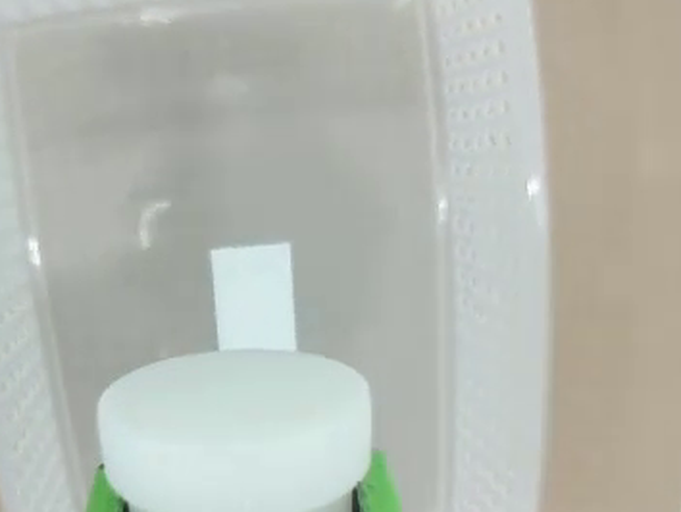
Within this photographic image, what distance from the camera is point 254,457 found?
0.366 ft

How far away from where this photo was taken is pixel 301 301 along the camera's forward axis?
318 millimetres

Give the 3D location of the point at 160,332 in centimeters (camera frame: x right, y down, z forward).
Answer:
(-8.0, 3.3, 30.3)

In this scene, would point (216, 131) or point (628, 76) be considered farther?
point (628, 76)

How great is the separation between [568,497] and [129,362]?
0.836 feet

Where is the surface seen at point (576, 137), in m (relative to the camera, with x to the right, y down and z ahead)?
(0.119, -0.061, 0.338)

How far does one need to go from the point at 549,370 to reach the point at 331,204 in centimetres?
14.6

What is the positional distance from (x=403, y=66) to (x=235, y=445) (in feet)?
0.779

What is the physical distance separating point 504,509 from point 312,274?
0.138 metres

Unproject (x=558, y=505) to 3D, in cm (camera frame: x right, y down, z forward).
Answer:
(12.9, 13.8, 37.1)

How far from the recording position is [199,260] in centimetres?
30.3

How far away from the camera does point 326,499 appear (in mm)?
118

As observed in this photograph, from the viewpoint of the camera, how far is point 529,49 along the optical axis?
24.6 cm

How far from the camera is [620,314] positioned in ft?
1.182

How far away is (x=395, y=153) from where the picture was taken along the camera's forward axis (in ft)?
1.042

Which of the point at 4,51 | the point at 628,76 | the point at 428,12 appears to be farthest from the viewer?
the point at 628,76

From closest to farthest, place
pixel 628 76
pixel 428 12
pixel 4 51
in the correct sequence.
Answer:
pixel 4 51 → pixel 428 12 → pixel 628 76

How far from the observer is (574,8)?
32.8 centimetres

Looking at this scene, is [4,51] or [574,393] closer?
[4,51]

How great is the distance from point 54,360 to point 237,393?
0.197 meters

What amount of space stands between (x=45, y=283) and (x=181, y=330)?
0.065m

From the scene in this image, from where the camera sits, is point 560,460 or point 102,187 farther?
point 560,460

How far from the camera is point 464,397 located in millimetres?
333
